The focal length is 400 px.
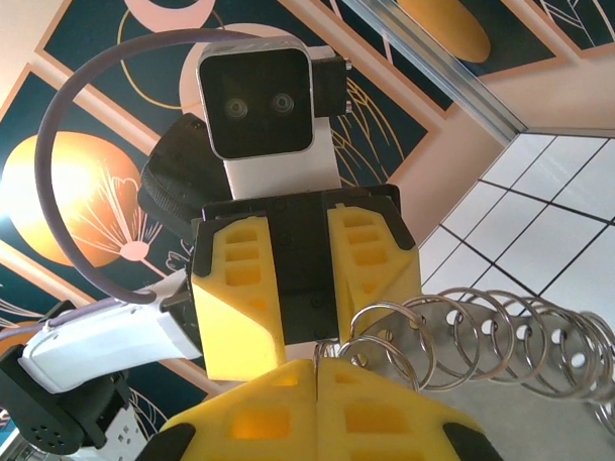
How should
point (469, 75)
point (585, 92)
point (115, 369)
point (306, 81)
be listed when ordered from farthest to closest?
point (469, 75) → point (585, 92) → point (115, 369) → point (306, 81)

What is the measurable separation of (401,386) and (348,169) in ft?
2.238

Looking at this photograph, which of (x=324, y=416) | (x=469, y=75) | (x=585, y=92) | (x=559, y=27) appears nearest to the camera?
(x=324, y=416)

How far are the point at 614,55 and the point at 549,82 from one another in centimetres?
12.7

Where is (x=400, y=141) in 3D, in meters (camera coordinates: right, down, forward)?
(0.169, -0.162, 0.727)

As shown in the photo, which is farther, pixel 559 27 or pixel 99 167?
pixel 99 167

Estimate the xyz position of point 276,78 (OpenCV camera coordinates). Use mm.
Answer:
(-12, -60, 156)

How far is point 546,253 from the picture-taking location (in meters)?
0.439

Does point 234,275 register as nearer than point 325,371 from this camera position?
No

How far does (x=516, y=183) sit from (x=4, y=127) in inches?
33.74

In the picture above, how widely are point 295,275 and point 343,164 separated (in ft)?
1.910

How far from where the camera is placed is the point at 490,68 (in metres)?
0.600

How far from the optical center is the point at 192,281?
4.81 inches

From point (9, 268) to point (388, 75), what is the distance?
2.637ft

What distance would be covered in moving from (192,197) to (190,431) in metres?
0.191

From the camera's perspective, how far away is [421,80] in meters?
0.699

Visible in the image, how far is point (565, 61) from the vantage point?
1.480 ft

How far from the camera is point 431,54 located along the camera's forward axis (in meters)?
0.666

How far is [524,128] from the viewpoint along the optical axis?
27.16 inches

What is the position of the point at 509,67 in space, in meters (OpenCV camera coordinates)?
(0.284, -0.230, 0.557)

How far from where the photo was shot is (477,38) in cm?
55.2

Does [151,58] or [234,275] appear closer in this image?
[234,275]

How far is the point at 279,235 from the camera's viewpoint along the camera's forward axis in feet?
0.570
